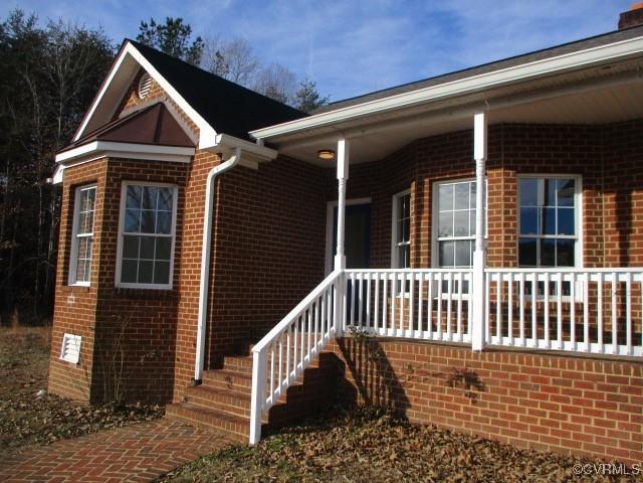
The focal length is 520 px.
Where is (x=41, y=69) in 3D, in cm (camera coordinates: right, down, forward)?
(-1134, -694, 2097)

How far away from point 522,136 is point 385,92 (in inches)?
190

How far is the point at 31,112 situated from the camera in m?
20.4

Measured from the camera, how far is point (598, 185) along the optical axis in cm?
693

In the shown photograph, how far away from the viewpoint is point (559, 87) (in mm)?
5758

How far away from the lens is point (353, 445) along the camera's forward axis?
551 centimetres

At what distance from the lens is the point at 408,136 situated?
783 cm

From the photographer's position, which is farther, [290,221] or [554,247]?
[290,221]

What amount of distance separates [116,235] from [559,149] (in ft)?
21.7

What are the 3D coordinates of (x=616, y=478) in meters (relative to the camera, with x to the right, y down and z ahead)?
(2.61, 2.10, 4.59)

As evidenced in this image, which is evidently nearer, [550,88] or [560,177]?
[550,88]

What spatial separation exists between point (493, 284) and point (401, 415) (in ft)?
6.91

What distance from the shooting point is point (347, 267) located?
32.4 ft

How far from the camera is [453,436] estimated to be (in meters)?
5.74

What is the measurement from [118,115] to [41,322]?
10025mm

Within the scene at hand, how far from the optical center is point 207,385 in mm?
7215

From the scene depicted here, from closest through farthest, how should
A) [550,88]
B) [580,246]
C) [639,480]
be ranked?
[639,480]
[550,88]
[580,246]

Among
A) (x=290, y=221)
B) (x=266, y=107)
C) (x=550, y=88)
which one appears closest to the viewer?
(x=550, y=88)

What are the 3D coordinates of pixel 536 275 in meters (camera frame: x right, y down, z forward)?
(2.30, 0.36, 5.55)

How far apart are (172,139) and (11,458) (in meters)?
4.92

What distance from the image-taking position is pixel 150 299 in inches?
313

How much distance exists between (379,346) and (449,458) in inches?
68.9

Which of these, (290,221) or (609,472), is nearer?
(609,472)
